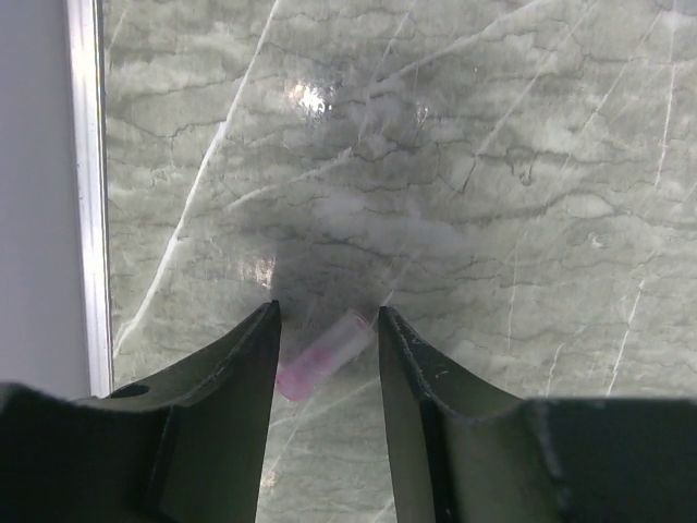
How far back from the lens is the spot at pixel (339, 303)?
6.0 in.
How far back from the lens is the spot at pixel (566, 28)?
4.8 in.
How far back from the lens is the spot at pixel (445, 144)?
5.3 in.
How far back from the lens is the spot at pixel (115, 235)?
5.8 in.
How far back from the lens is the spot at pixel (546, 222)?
5.5 in.
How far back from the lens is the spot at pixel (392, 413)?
4.4 in.
